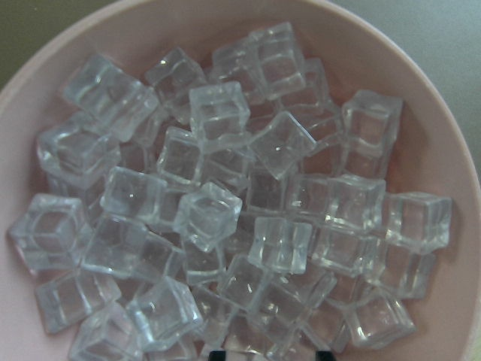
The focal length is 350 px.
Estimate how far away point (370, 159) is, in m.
0.173
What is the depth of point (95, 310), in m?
0.150
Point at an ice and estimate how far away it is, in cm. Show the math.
Location: (72, 296)
Endpoints: (64, 275), (86, 317)
Size in pixels = √((86 − 64)² + (317 − 275)²) = 47 px
Real size ≈ 2.0 cm
Distance = focal length × real size ÷ size in pixels = 350 × 2.0 ÷ 47 = 14.9 cm
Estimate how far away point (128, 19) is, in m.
0.127
